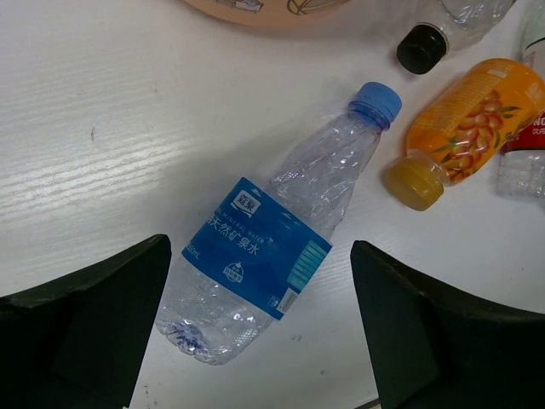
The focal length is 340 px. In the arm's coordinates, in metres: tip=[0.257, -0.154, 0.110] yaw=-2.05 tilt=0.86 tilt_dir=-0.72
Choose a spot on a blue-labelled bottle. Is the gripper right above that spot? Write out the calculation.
Blue-labelled bottle: pixel (260, 247)
Going straight down, the gripper lands at: (237, 229)
Gap right in the picture ≈ 0.015 m
Gap up in the picture ≈ -0.013 m
Picture right, in the arm's axes = (cos(yaw), sin(yaw)) = (cos(-2.05), sin(-2.05)) = (-0.461, -0.887)
Picture up, in the arm's axes = (-sin(yaw), cos(yaw)) = (0.887, -0.461)
Move = gap right · picture right + gap up · picture up = 0.015 · (-0.461, -0.887) + (-0.013) · (0.887, -0.461) = (-0.018, -0.007) m
Goal = tip + move = (0.257, -0.154) + (-0.018, -0.007) = (0.239, -0.161) m
Length of the move = √((-0.018)² + (-0.007)²) = 0.019 m
Lined up (within 0.02 m)? 0.019 < 0.02, so yes
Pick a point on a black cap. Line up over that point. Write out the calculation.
Black cap: pixel (421, 47)
Going straight down, the gripper lands at: (237, 229)
Gap right in the picture ≈ 0.126 m
Gap up in the picture ≈ 0.123 m
Picture right, in the arm's axes = (cos(yaw), sin(yaw)) = (cos(-2.05), sin(-2.05)) = (-0.461, -0.887)
Picture up, in the arm's axes = (-sin(yaw), cos(yaw)) = (0.887, -0.461)
Move = gap right · picture right + gap up · picture up = 0.126 · (-0.461, -0.887) + 0.123 · (0.887, -0.461) = (0.051, -0.168) m
Goal = tip + move = (0.257, -0.154) + (0.051, -0.168) = (0.308, -0.322) m
Length of the move = √(0.051² + (-0.168)²) = 0.176 m
Lined up to begin with (within 0.02 m)? 0.176 ≥ 0.02, so no
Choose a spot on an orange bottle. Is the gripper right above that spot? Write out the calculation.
Orange bottle: pixel (464, 128)
Going straight down, the gripper lands at: (237, 229)
Gap right in the picture ≈ 0.151 m
Gap up in the picture ≈ 0.066 m
Picture right, in the arm's axes = (cos(yaw), sin(yaw)) = (cos(-2.05), sin(-2.05)) = (-0.461, -0.887)
Picture up, in the arm's axes = (-sin(yaw), cos(yaw)) = (0.887, -0.461)
Move = gap right · picture right + gap up · picture up = 0.151 · (-0.461, -0.887) + 0.066 · (0.887, -0.461) = (-0.011, -0.164) m
Goal = tip + move = (0.257, -0.154) + (-0.011, -0.164) = (0.246, -0.318) m
Length of the move = √((-0.011)² + (-0.164)²) = 0.164 m
Lined up (within 0.02 m)? 0.164 ≥ 0.02, so no
